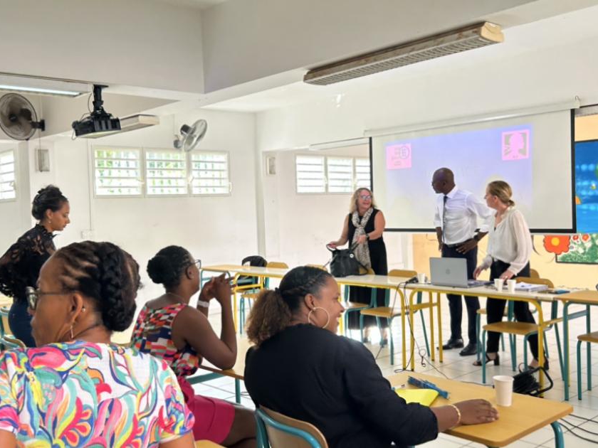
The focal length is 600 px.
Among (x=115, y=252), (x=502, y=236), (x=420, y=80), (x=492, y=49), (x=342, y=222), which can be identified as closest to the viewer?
(x=115, y=252)

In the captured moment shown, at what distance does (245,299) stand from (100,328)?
22.4ft

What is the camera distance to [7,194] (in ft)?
25.0

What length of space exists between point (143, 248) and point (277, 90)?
2.75 m

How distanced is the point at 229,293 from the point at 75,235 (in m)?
5.14

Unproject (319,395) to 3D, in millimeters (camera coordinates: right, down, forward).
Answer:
(63, 542, 1916)

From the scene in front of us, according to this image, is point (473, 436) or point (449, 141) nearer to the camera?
point (473, 436)

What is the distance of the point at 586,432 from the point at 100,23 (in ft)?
13.7

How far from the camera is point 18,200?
715 cm

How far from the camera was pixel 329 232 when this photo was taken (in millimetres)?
10165

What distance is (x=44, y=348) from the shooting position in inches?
43.6

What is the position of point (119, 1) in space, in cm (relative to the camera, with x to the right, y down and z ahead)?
(-129, -161, 427)

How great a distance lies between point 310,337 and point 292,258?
762cm

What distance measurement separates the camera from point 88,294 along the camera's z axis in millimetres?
1240

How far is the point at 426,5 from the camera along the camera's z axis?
342 cm

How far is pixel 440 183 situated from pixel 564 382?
6.57ft

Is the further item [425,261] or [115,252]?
[425,261]

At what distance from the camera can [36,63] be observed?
12.9ft

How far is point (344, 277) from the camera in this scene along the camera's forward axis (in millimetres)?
5711

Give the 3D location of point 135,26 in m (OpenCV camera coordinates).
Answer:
(-1.20, -1.45, 4.38)

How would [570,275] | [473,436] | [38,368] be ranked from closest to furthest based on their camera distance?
[38,368] < [473,436] < [570,275]

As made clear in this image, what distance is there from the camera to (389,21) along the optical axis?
3.58 m

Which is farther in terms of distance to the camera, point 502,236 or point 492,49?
point 492,49
